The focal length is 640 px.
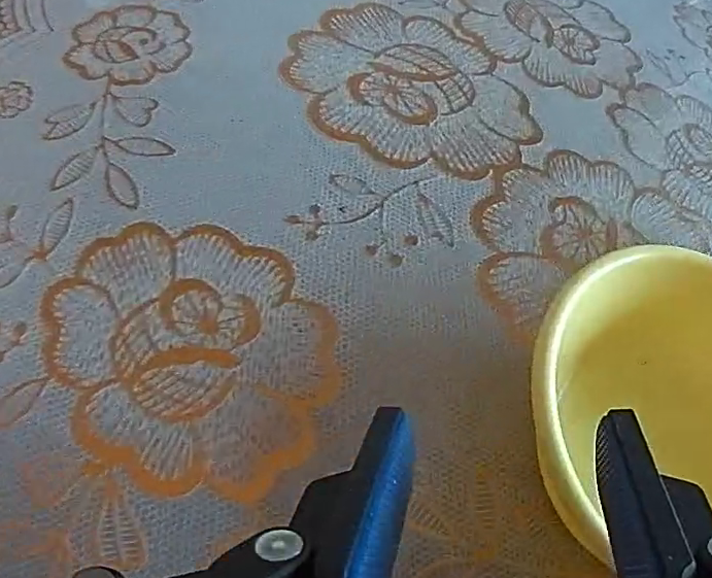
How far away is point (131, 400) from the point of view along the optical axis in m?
0.17

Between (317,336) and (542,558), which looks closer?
(542,558)

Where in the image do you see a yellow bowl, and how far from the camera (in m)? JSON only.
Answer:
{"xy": [689, 377], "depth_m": 0.192}

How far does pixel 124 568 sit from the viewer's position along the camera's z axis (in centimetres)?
14.5

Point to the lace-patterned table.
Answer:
(97, 35)

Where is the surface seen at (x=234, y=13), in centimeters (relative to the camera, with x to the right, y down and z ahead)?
(-6.0, -12.1, 26.4)

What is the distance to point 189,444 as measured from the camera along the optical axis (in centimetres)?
16.6

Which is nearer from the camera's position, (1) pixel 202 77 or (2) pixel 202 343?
(2) pixel 202 343

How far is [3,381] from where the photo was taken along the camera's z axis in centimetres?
16.3

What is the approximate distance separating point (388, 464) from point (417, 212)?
133 mm

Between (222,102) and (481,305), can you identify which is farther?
(222,102)

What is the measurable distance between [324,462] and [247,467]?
0.83 inches

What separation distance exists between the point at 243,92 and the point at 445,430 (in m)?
0.15

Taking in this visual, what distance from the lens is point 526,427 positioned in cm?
18.7

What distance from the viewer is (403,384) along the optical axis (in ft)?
0.61

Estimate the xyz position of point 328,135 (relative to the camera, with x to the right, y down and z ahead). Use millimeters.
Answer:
(-12, -57, 235)

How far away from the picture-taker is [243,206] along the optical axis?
21.1 cm

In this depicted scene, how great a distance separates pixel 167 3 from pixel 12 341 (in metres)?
0.17

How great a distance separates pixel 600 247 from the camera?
0.23 m
